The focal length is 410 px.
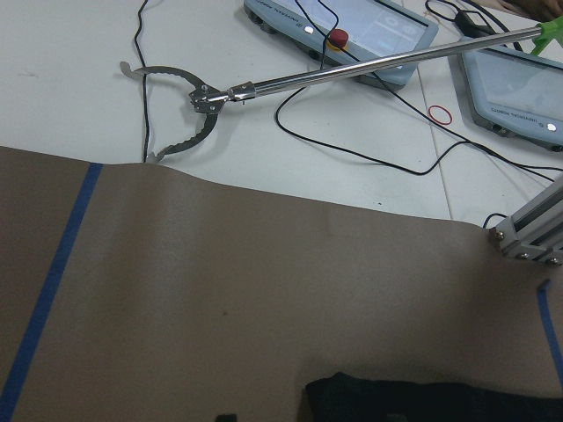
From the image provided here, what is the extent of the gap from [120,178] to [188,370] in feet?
0.539

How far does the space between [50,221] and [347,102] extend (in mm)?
455

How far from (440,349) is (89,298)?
0.864 feet

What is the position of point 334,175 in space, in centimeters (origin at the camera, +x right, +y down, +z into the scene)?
(6.9, -5.0, 53.9)

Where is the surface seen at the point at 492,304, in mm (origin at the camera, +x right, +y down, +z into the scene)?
(181, 79, 352)

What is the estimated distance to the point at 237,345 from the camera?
0.941 feet

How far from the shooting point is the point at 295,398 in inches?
10.90

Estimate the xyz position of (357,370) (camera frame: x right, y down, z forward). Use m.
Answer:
(0.055, 0.114, 0.297)

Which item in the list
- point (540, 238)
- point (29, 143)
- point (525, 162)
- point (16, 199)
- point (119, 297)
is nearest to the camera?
point (119, 297)

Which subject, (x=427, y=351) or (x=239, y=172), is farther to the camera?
(x=239, y=172)

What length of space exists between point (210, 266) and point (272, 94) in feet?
1.169

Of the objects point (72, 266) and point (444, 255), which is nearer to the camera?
point (72, 266)

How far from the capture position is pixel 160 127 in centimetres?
51.6

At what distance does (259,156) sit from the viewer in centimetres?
52.7

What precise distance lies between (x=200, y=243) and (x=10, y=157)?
16.7 centimetres

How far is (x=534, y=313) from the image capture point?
1.170 ft

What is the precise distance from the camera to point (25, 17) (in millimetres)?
569

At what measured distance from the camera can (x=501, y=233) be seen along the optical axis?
0.379m

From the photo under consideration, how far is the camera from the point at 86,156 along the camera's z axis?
1.541 feet

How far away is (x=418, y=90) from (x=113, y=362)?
615 millimetres

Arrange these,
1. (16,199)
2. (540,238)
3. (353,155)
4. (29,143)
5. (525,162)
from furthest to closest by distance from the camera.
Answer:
(525,162) → (353,155) → (29,143) → (540,238) → (16,199)

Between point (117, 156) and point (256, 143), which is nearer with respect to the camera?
point (117, 156)

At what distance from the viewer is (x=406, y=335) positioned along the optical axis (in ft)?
1.048
